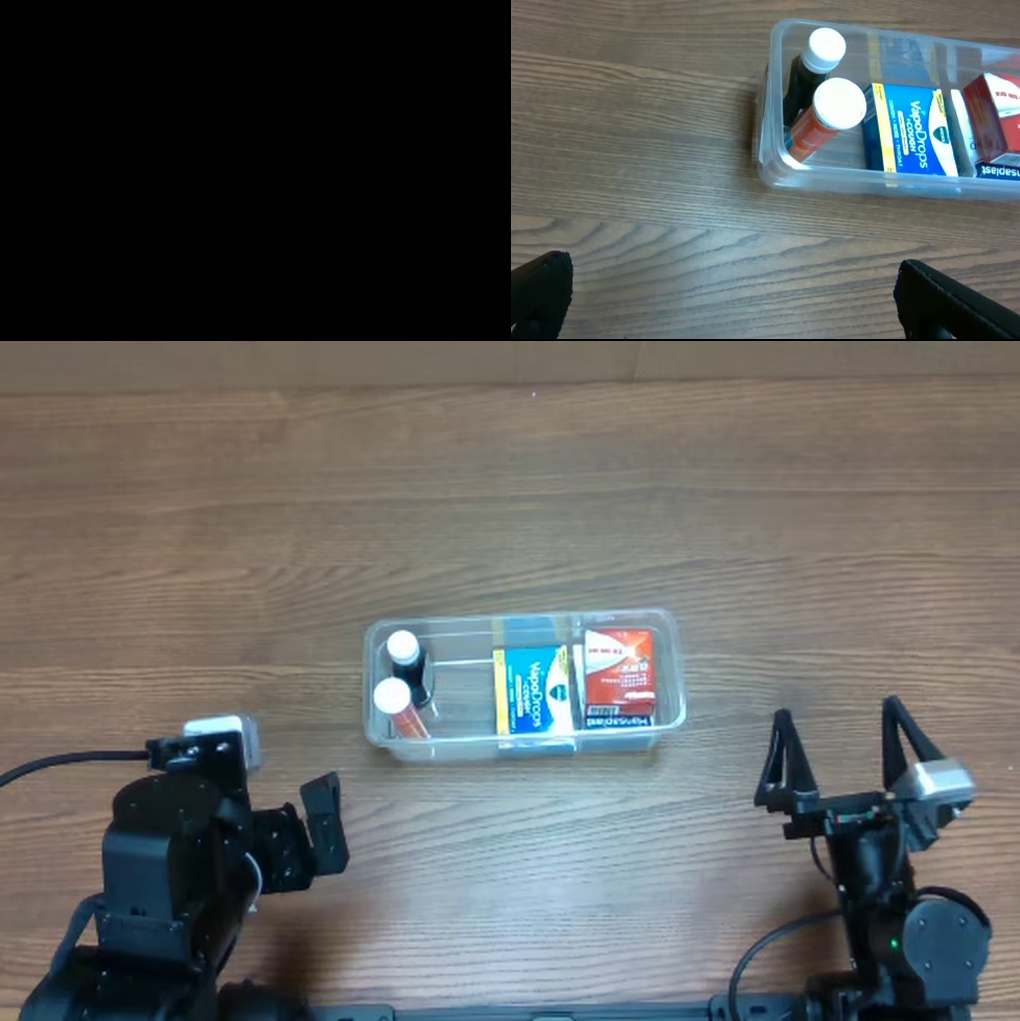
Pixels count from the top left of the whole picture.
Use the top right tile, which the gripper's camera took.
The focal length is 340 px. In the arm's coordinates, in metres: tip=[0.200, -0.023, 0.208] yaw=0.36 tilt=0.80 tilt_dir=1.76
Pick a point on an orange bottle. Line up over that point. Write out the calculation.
Orange bottle: pixel (820, 122)
Spot straight below the gripper: (688, 268)
Offset right in the image: about 0.073 m
Offset up in the image: about 0.089 m
Image right, in the arm's axes = (cos(yaw), sin(yaw)) = (cos(0.36), sin(0.36)) = (0.936, 0.352)
Image up, in the arm's axes = (-sin(yaw), cos(yaw)) = (-0.352, 0.936)
Move = offset right * image right + offset up * image up = 0.073 * (0.936, 0.352) + 0.089 * (-0.352, 0.936) = (0.037, 0.109) m
Goal = tip + move = (0.200, -0.023) + (0.037, 0.109) = (0.237, 0.086) m
Distance to move = sqrt(0.037^2 + 0.109^2) = 0.115 m
Lined up before the move (within 0.02 m)? 0.115 >= 0.02, so no
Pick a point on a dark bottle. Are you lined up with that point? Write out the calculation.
Dark bottle: pixel (807, 68)
Spot straight below the gripper: (688, 268)
Offset right in the image: about 0.082 m
Offset up in the image: about 0.152 m
Image right, in the arm's axes = (cos(yaw), sin(yaw)) = (cos(0.36), sin(0.36)) = (0.936, 0.352)
Image up, in the arm's axes = (-sin(yaw), cos(yaw)) = (-0.352, 0.936)
Move = offset right * image right + offset up * image up = 0.082 * (0.936, 0.352) + 0.152 * (-0.352, 0.936) = (0.023, 0.171) m
Goal = tip + move = (0.200, -0.023) + (0.023, 0.171) = (0.223, 0.148) m
Distance to move = sqrt(0.023^2 + 0.171^2) = 0.173 m
Lined up (within 0.02 m)? 0.173 >= 0.02, so no
